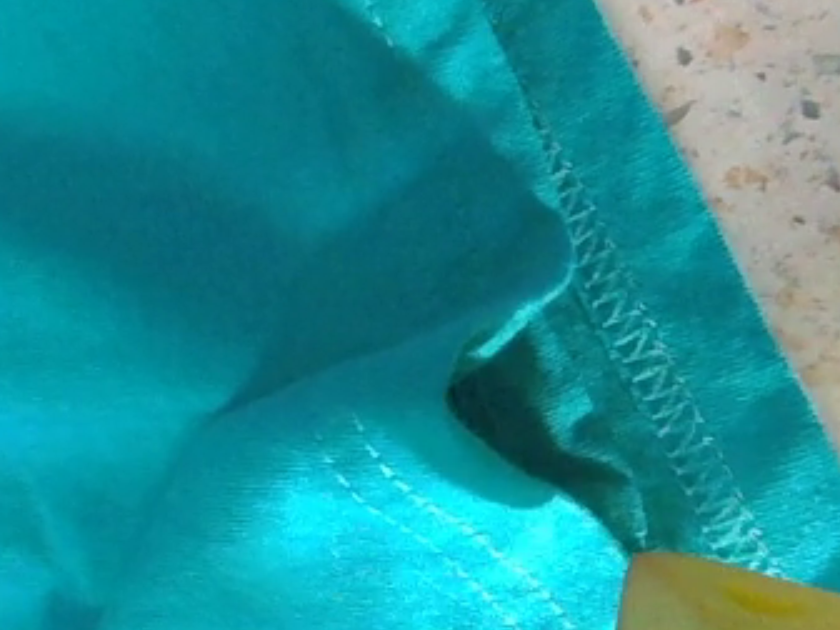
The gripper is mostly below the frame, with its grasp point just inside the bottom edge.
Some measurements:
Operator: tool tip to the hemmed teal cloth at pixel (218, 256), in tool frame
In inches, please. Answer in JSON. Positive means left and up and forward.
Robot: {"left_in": 0.4, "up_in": 0.5, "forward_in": 1.9}
